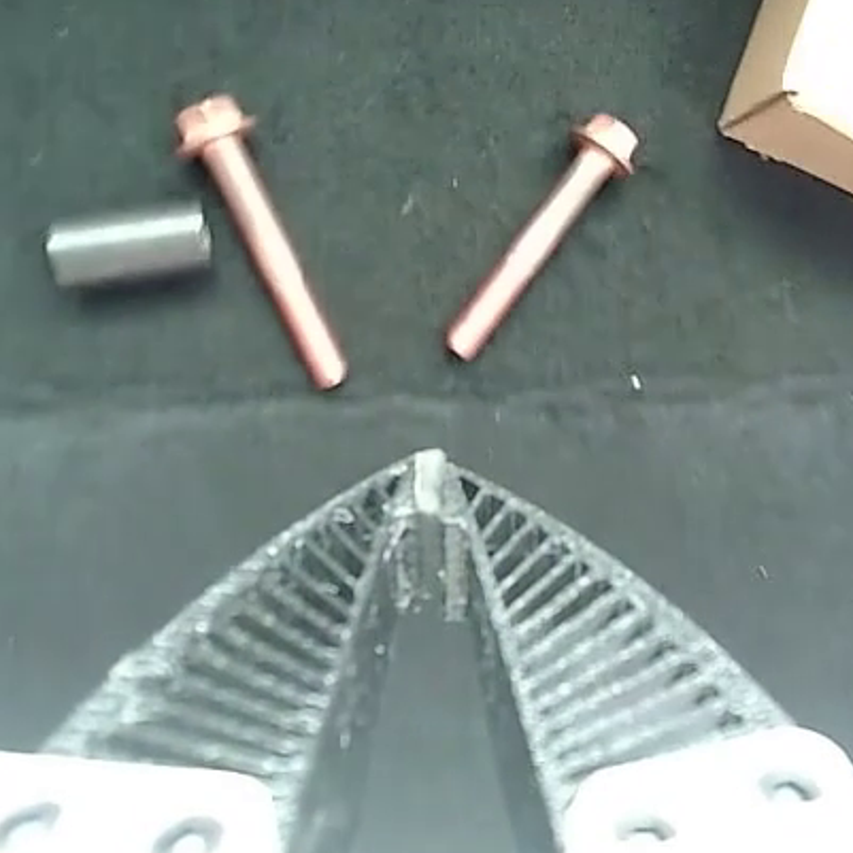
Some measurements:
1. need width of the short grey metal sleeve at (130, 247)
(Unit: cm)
1.5 cm
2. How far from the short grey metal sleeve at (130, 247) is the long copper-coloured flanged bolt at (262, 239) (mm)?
29 mm
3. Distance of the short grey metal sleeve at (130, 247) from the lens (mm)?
217 mm
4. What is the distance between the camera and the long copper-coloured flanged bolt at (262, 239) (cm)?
22.1 cm
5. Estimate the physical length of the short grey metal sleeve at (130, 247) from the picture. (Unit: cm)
3.5 cm
